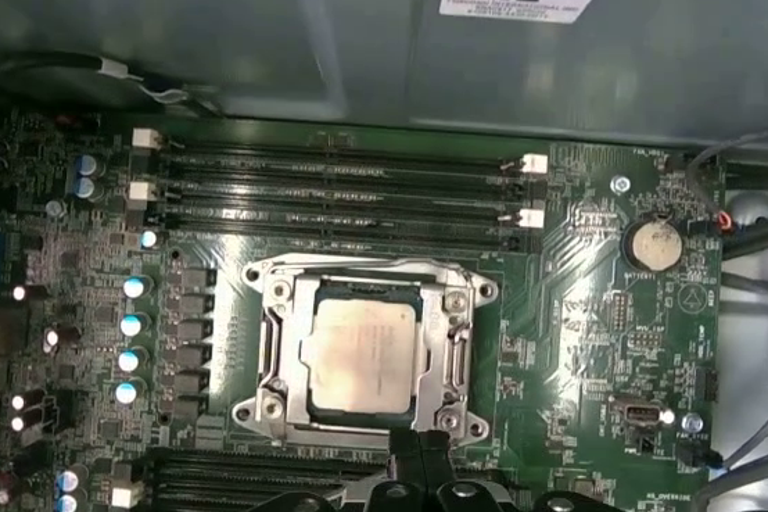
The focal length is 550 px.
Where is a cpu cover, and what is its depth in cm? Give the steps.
Position in the image: (459, 348)
Edge pixels: (261, 347), (470, 357)
Span in pixels = sqrt((470 - 261)^2 + (357 - 347)^2) = 209 px
True span ≈ 8.2 cm
Depth = focal length * true span / span in pixels = 550 * 8.2 / 209 = 21.6 cm
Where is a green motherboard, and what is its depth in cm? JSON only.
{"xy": [595, 322], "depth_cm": 22.2}
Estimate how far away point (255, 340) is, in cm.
22.0
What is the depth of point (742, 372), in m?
0.24
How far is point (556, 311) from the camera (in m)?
0.22
